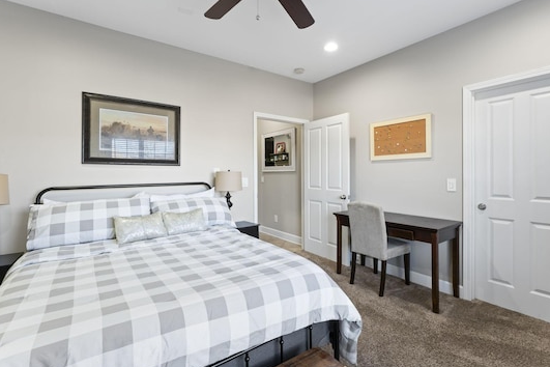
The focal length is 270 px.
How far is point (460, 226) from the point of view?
270 centimetres

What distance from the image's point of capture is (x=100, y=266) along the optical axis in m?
1.77

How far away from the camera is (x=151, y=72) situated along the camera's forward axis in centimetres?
310

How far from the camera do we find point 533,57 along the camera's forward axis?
7.11 ft

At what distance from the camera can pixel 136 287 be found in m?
1.44

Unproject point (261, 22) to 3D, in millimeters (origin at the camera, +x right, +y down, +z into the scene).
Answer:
(-127, -1595, 2640)

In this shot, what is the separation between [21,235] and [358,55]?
13.0ft

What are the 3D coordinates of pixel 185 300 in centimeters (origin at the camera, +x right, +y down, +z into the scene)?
(-40, 52, 129)

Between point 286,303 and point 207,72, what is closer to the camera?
point 286,303

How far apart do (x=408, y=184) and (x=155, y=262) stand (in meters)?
2.75

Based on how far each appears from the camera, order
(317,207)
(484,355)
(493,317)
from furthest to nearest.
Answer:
(317,207) > (493,317) > (484,355)

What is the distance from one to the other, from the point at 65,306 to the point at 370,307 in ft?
7.66

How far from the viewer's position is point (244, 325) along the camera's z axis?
1.31 m

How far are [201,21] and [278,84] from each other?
5.24 ft

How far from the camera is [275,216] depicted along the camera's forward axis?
17.7 ft

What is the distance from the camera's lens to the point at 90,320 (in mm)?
1137

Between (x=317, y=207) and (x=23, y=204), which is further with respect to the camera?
(x=317, y=207)

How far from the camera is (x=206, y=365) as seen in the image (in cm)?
123

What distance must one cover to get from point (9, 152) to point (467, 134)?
4220 millimetres

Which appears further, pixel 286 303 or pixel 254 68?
pixel 254 68

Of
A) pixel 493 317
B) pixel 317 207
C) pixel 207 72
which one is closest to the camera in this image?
pixel 493 317

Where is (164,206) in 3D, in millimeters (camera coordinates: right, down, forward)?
(-1062, 217, 2724)

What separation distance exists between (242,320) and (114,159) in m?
2.38
